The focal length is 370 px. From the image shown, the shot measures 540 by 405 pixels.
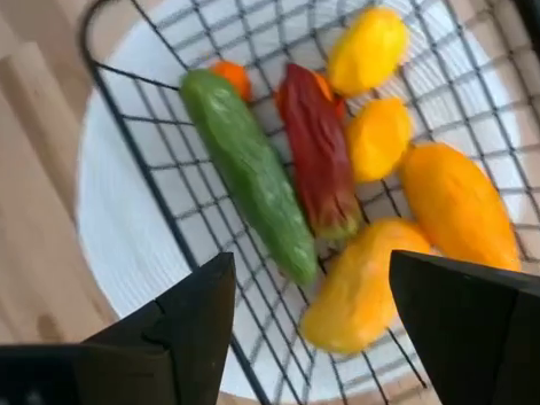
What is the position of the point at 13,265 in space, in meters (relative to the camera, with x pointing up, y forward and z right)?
(-0.055, 0.326, -0.225)

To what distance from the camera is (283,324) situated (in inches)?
12.89

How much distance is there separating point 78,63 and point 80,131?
2.23 inches

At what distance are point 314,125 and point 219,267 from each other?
17.8cm

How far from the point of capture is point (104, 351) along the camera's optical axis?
40mm

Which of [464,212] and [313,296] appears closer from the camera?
[464,212]

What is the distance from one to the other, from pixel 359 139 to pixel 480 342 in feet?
0.682

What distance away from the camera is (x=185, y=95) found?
0.253m

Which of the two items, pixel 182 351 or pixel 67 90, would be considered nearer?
pixel 182 351

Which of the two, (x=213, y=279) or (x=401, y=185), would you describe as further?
(x=401, y=185)

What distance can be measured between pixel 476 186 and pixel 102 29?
0.320 meters

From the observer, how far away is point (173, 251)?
0.323 m

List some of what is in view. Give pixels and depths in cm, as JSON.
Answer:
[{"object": "lemon", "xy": [367, 47], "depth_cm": 25.7}, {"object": "dark red pepper", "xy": [315, 150], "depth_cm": 25.2}, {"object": "green cucumber", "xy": [249, 173], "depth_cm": 25.0}]

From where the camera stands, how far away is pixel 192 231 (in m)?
0.322

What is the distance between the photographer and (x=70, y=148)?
0.320 metres

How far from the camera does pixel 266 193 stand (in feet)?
0.826

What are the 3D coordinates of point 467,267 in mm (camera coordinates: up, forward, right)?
(-14, 79, 43)

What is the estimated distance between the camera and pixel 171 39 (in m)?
0.313
